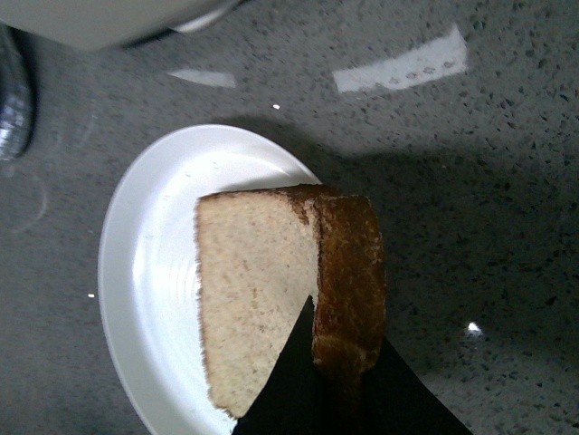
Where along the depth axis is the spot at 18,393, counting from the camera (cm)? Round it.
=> Close to 36 cm.
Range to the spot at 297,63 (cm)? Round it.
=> The camera is 17 cm from the spot at 297,63.
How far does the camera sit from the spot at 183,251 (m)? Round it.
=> It's roughly 0.21 m from the lens.
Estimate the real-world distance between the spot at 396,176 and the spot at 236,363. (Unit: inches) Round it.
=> 4 in
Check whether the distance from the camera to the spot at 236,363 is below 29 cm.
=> yes
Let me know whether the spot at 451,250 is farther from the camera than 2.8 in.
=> yes
